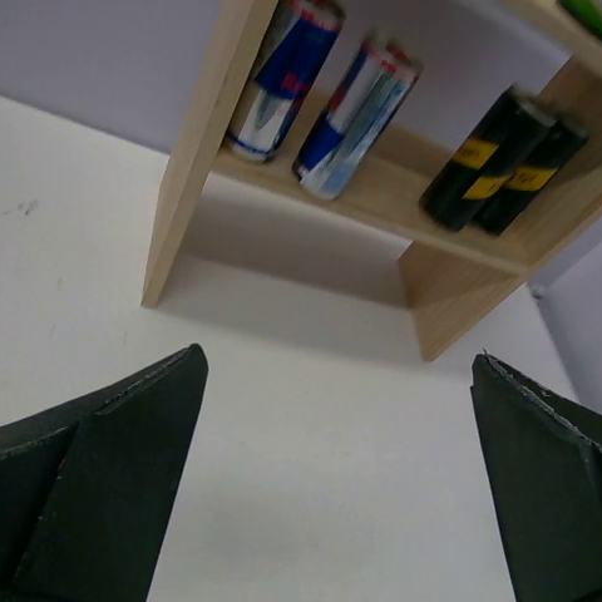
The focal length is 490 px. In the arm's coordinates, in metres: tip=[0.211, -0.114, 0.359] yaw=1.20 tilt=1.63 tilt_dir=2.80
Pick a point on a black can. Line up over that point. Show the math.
Black can: pixel (568, 134)
Spot straight below the gripper: (113, 598)
Gap right in the image ≈ 0.232 m
Gap up in the image ≈ 0.353 m
Image right, in the arm's axes = (cos(yaw), sin(yaw)) = (cos(1.20), sin(1.20)) = (0.362, 0.932)
Image up, in the arm's axes = (-sin(yaw), cos(yaw)) = (-0.932, 0.362)
Move = gap right × image right + gap up × image up = 0.232 × (0.362, 0.932) + 0.353 × (-0.932, 0.362) = (-0.245, 0.344) m
Target = tip + move = (0.211, -0.114) + (-0.245, 0.344) = (-0.034, 0.230) m
Length of the move = √((-0.245)² + 0.344²) = 0.422 m
Lined up before the move (within 0.02 m)? 0.422 ≥ 0.02, so no
